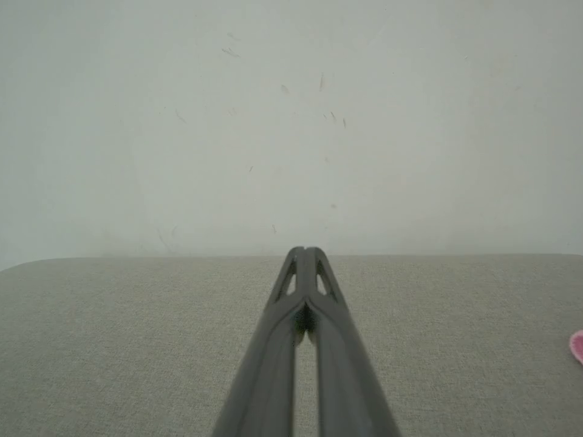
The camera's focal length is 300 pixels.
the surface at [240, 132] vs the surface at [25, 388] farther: The surface at [240, 132]
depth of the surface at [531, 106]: 17 inches
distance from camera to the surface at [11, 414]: 10 inches
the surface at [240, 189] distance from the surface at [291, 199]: 4 inches
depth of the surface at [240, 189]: 24 inches
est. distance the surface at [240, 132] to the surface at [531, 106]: 19 inches
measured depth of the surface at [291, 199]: 23 inches
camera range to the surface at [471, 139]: 19 inches
